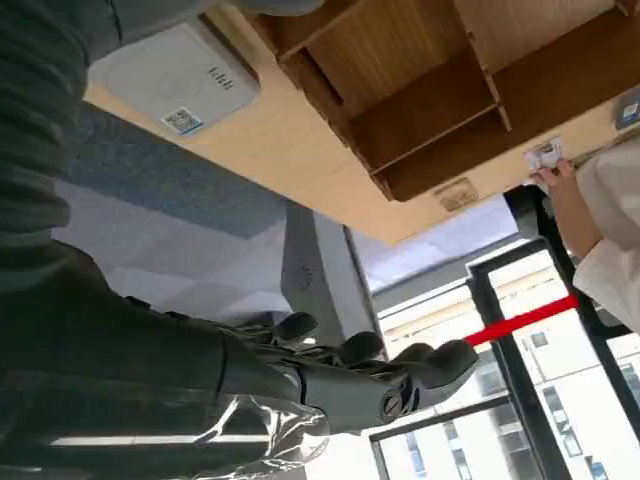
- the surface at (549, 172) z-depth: 0.639 m
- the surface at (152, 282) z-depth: 2.547 m
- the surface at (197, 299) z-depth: 2.946 m
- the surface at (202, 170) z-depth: 1.708 m
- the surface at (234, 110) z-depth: 0.355 m
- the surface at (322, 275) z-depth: 1.479 m
